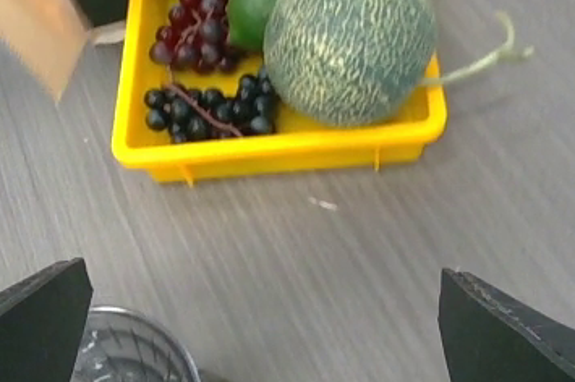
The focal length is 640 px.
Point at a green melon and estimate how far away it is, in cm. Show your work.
Location: (350, 46)
Edge pixels: (277, 1), (423, 74)
Size in the image = sqrt((423 - 277)^2 + (74 - 1)^2) = 163 px
Actual size ≈ 10.7 cm
Depth = focal length * actual size / size in the image = 640 * 10.7 / 163 = 42.0 cm
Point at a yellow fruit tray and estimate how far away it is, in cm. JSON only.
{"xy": [303, 143], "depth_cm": 45.4}
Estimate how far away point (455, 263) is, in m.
0.461
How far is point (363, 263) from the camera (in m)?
0.471
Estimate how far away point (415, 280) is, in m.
0.460
